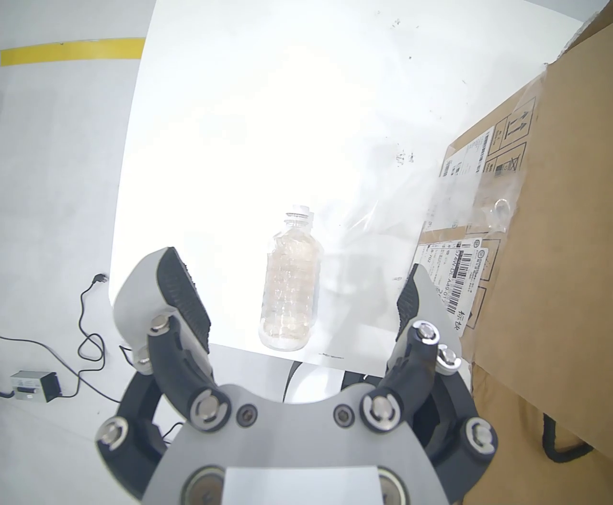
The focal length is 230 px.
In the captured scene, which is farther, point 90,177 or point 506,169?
point 90,177

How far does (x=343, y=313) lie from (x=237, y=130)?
303 mm

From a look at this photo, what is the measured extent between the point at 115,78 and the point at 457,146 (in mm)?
1349

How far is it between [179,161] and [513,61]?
1.638 ft

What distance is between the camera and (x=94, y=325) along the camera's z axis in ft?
3.28

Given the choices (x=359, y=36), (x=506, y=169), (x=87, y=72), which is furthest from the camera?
(x=87, y=72)

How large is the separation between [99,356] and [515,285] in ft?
4.75

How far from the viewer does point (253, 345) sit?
34.3 centimetres

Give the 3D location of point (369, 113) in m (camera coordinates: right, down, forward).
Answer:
(0.098, -0.194, 0.306)

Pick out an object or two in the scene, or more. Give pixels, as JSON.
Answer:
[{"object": "bottle", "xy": [290, 283]}]

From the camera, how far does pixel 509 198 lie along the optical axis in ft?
0.55

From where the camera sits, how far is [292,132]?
315 mm

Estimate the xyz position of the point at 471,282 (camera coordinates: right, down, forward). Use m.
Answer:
(0.149, 0.023, 0.190)

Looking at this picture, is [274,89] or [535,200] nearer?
[535,200]

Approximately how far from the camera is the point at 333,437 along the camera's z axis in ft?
0.17

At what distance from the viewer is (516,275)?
0.478 ft

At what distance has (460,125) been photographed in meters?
0.30

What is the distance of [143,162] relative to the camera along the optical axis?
0.33 meters
